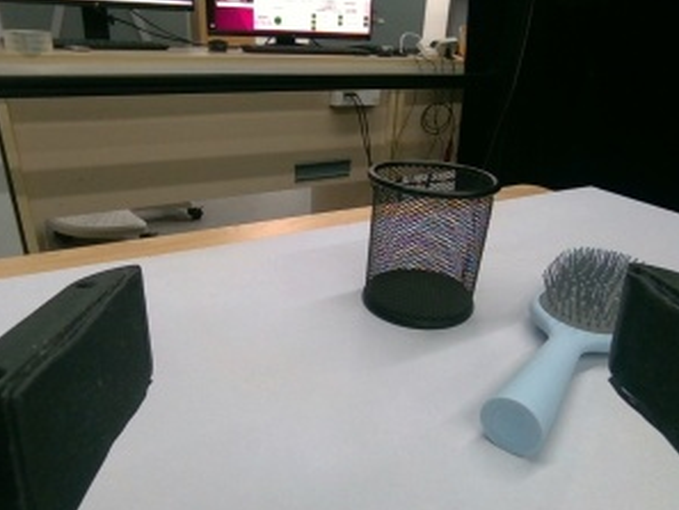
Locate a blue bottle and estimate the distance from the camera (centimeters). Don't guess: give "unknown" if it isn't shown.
unknown
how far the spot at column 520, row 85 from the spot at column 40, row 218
137.0 centimeters
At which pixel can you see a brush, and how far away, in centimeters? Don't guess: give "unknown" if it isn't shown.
column 558, row 346, 29.0 centimeters
